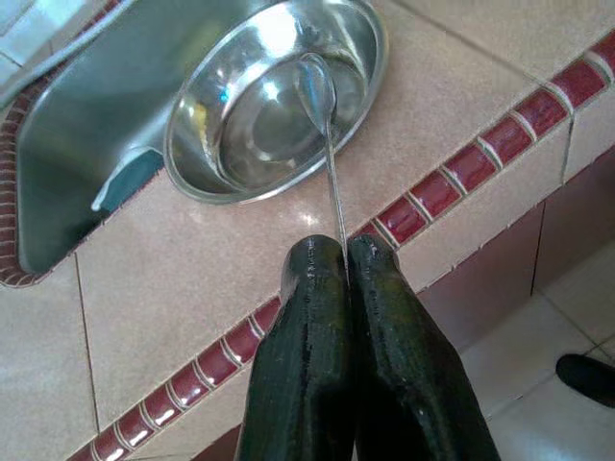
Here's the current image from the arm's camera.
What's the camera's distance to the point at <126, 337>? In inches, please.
I'd say 9 inches.

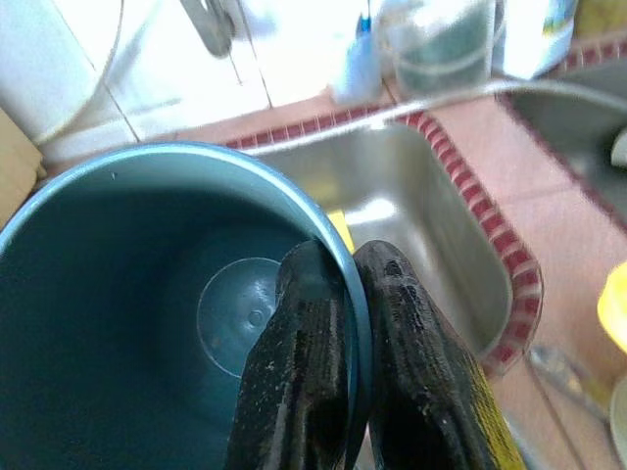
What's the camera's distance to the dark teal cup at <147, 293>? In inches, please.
I'd say 4 inches.

